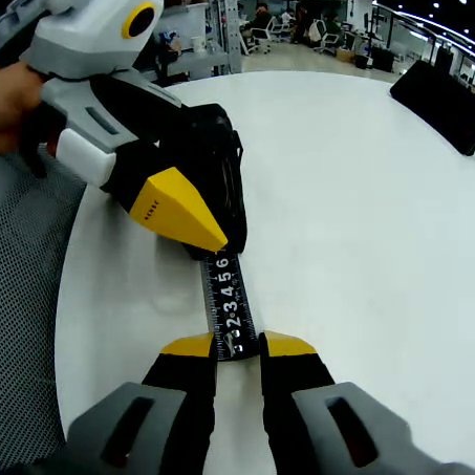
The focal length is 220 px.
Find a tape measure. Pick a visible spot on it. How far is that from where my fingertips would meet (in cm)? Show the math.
Where the fingertips would meet: pixel (238, 330), depth ~ 12.5 cm
Tape measure: pixel (229, 315), depth ~ 11.8 cm
Ahead = object depth - fingertip depth = 11.8 - 12.5 = -0.7 cm
Right of the fingertips ~ -0.6 cm
Down from the fingertips ~ -1.3 cm
Distance = sqrt(ahead**2 + right**2 + down**2) = sqrt((-0.7)**2 + (-0.6)**2 + (-1.3)**2) = 1.6 cm
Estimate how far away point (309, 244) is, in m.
0.16
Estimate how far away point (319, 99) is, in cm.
30.2
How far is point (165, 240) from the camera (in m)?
0.17
